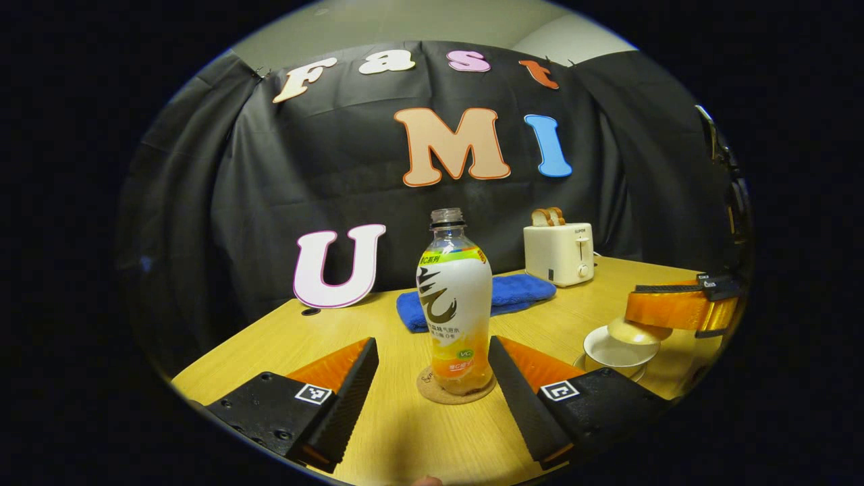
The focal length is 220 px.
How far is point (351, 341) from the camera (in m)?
0.320
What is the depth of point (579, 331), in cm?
24.7
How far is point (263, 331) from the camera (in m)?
0.330
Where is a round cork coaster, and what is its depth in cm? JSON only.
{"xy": [430, 389], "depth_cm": 18.7}
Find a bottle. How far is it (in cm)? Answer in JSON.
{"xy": [454, 271], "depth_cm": 14.6}
